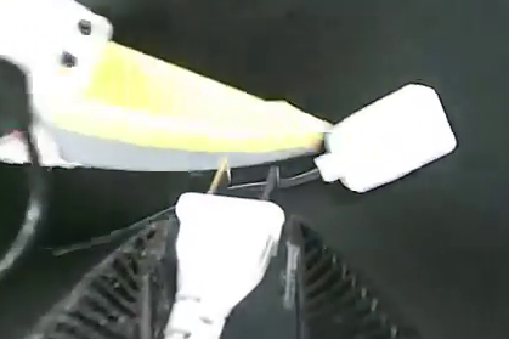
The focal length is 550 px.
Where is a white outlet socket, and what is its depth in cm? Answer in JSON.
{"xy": [388, 137], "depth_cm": 23.3}
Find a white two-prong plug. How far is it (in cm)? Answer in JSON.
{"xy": [220, 250], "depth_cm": 12.7}
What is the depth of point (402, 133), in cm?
23.3
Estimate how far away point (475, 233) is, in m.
0.266
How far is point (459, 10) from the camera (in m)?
0.244
